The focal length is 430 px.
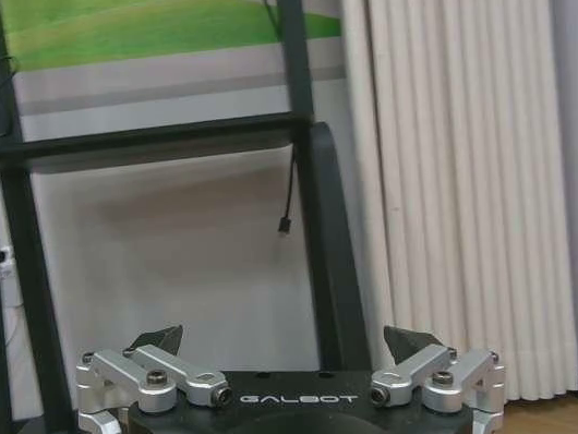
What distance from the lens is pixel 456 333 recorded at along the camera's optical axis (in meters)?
0.819

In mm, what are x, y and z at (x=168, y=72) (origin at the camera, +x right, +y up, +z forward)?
(-243, 291, 865)

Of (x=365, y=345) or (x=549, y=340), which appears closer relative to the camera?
(x=365, y=345)

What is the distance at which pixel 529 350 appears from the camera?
828mm

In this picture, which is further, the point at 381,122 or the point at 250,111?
the point at 250,111

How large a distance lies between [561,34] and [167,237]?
834 millimetres

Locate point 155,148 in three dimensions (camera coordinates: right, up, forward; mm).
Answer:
(-206, 105, 656)

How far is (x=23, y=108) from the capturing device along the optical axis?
84.0 cm

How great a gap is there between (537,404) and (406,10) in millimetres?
837

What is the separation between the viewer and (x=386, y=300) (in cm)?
80.3

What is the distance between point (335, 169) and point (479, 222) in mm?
320

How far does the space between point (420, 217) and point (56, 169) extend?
65.9cm

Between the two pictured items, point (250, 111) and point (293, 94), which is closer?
point (293, 94)

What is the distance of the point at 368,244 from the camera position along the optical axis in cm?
80.3

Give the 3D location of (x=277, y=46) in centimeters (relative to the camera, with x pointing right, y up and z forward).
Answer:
(-2.4, 34.7, 88.8)

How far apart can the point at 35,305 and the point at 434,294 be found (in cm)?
72.6

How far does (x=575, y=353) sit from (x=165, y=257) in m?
0.830

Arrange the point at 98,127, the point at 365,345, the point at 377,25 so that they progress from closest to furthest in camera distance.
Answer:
the point at 365,345 < the point at 377,25 < the point at 98,127

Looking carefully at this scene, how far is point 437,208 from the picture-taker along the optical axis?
31.40 inches

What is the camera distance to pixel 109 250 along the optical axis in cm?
87.2

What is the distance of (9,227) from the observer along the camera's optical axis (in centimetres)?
70.9

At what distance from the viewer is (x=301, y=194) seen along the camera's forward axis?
0.810 meters

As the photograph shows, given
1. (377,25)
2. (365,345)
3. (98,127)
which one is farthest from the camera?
(98,127)
